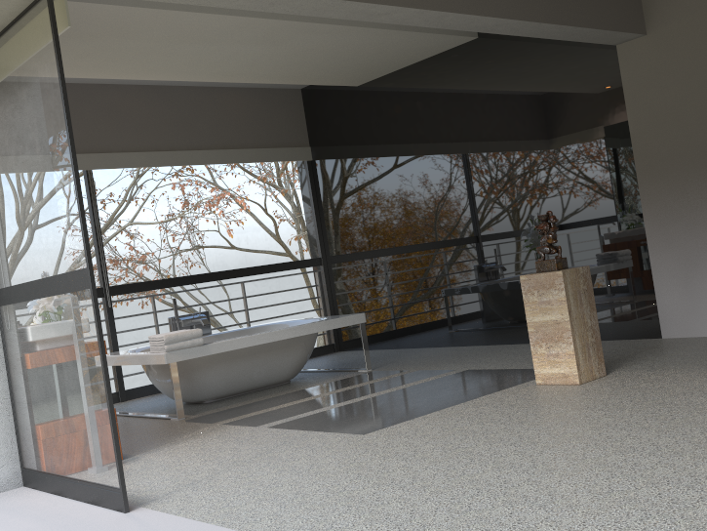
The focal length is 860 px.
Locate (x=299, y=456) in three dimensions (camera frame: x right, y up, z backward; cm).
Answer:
(-27, -97, -441)

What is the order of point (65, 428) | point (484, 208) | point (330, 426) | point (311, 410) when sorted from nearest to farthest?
1. point (65, 428)
2. point (330, 426)
3. point (311, 410)
4. point (484, 208)

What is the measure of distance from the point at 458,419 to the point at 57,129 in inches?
108

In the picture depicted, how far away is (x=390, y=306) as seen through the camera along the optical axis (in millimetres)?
9043

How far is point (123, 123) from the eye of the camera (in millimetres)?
8337

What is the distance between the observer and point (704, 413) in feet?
13.0

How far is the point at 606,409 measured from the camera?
4.39 meters

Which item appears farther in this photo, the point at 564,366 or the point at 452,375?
the point at 452,375

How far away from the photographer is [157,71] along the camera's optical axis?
7.27 metres

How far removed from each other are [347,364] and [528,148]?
2.65 metres

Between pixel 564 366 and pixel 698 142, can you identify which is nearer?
pixel 564 366

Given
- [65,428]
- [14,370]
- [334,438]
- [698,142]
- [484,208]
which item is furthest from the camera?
[484,208]

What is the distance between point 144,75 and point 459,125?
2.86 meters

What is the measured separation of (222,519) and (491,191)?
504 cm

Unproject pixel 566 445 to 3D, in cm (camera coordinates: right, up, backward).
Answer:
(93, -78, -376)

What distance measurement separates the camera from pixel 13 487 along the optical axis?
4708 millimetres

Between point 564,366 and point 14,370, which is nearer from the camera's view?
point 14,370

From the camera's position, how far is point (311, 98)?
9646mm

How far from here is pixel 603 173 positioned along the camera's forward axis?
6.94 metres

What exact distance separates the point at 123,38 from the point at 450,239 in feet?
11.8

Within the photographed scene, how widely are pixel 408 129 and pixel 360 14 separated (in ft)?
12.2

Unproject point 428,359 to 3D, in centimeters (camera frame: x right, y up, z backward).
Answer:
(67, -84, -770)

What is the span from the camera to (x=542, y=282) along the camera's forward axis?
5322 mm
